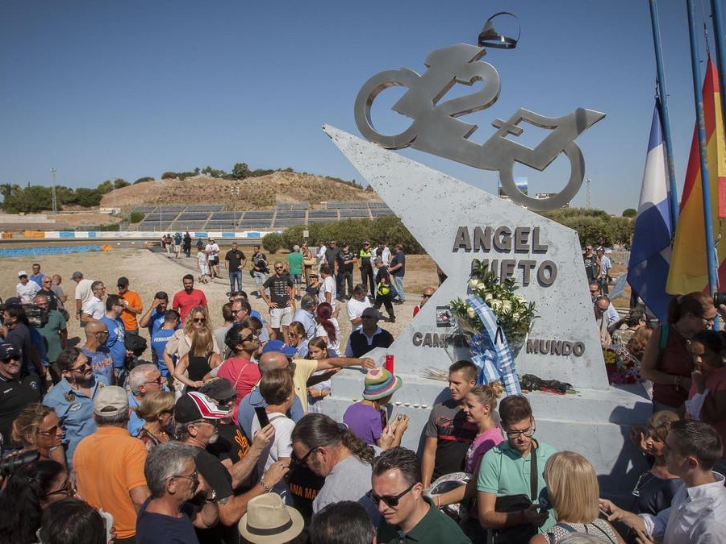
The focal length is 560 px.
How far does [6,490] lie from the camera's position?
314 centimetres

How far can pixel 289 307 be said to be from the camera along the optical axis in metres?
11.5

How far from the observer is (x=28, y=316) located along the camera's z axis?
8.31m

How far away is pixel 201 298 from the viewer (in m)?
9.52

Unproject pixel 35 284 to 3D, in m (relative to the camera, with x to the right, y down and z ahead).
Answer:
(-7.62, 0.30, 13.19)

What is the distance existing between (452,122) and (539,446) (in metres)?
4.46

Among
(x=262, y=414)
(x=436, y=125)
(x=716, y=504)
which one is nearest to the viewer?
(x=716, y=504)

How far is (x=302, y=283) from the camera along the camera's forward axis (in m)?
21.0

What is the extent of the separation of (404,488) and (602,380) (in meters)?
4.01

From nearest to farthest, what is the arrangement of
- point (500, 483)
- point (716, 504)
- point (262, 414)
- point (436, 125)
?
point (716, 504) → point (500, 483) → point (262, 414) → point (436, 125)

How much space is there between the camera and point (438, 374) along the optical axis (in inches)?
255

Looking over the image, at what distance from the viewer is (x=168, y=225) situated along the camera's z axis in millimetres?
77765

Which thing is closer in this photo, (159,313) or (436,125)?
(436,125)

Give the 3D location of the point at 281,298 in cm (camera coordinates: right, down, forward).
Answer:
(-168, 55, 1165)

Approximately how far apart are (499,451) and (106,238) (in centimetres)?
6081

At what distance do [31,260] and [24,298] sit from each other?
25.8 m

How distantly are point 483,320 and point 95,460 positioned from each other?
3784mm

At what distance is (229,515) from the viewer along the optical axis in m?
3.38

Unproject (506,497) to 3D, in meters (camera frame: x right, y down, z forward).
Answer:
(0.86, 1.34, 3.28)

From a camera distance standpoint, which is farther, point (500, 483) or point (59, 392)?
point (59, 392)

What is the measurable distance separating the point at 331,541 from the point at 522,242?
4.61 metres

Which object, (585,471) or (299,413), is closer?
(585,471)

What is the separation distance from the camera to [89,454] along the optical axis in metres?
3.60
